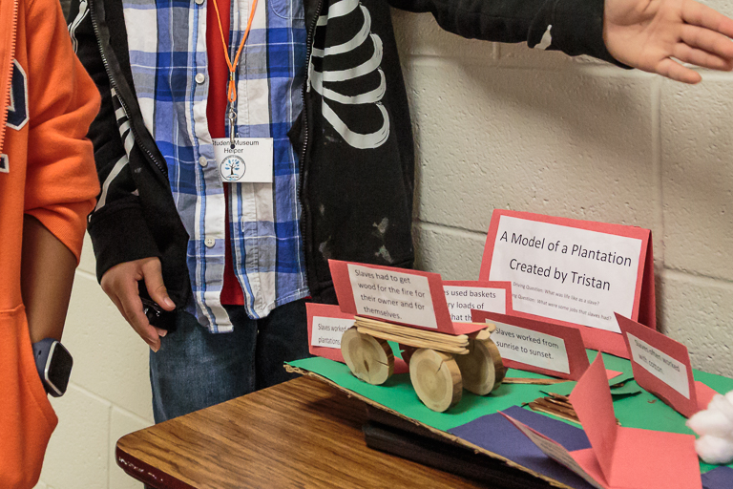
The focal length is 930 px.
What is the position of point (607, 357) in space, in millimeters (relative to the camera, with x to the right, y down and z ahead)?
(253, 116, 1026)

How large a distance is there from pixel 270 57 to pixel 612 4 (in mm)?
467

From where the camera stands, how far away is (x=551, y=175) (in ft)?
3.87

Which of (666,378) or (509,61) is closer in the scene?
(666,378)

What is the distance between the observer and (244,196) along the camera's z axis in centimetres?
123

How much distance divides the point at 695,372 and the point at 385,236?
404mm

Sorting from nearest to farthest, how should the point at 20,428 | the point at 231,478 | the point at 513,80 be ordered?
the point at 231,478 → the point at 20,428 → the point at 513,80

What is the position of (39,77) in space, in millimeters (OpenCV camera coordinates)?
(-387, -197, 1065)

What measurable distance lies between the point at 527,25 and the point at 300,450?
0.51m

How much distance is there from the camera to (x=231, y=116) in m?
1.22

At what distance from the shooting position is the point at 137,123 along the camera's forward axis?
123cm

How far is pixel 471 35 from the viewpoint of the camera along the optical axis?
3.58 ft

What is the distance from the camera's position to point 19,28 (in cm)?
104

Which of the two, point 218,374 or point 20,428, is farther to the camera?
point 218,374

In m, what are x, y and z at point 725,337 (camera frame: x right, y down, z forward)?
(0.40, 0.10, 1.08)

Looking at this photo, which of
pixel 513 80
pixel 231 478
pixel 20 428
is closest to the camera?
pixel 231 478

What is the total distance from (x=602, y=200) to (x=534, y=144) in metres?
0.11

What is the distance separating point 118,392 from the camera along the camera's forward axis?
180 cm

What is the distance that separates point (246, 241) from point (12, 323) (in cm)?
33

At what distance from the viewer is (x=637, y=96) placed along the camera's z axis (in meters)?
1.10

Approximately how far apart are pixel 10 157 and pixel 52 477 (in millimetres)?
1194

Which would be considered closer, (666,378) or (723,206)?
(666,378)

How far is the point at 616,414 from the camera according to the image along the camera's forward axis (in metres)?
0.86
